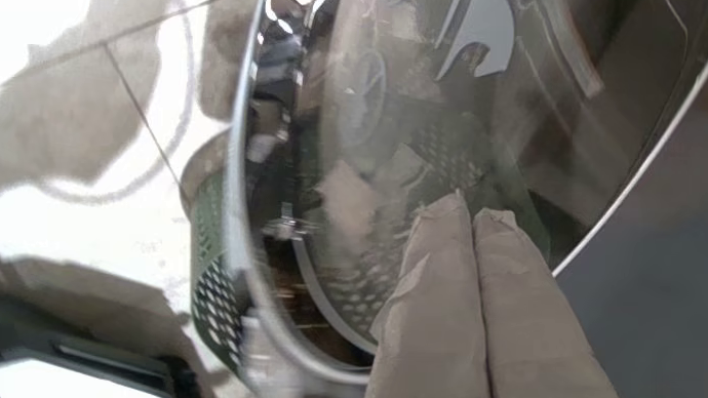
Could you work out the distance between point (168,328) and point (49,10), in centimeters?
44.9 centimetres

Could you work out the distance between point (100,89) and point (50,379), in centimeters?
35.7 centimetres

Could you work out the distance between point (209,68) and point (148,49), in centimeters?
7.7 centimetres

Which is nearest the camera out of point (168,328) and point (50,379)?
point (50,379)

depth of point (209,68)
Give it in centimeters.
89.9 centimetres

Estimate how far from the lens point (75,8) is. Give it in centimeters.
83.0 centimetres

